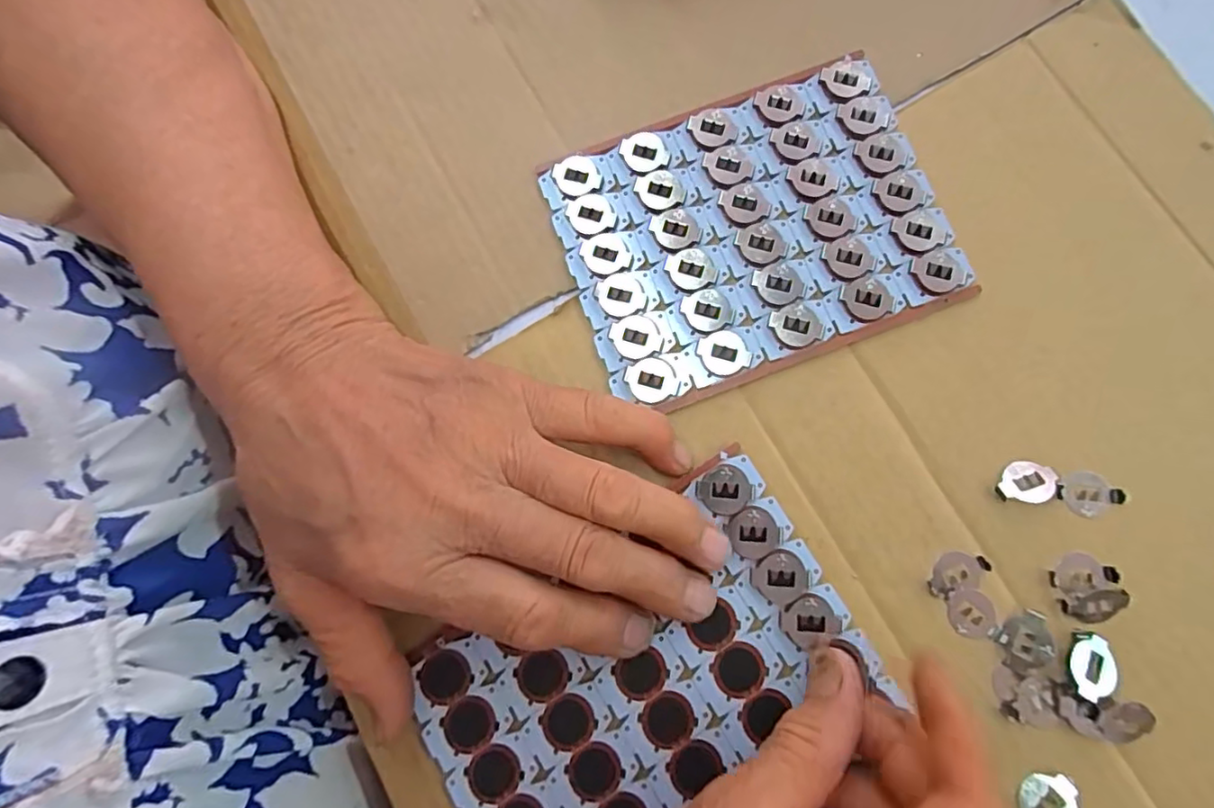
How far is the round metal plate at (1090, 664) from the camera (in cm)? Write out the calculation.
Opposite edges: (1093, 632), (1094, 704)
Real size ≈ 2.5 cm
Size in the image = √((1094 − 1093)² + (704 − 632)²) = 72 px
Focal length ≈ 610 px
Distance = focal length × real size / size in the image = 610 × 2.5 / 72 = 21.2 cm
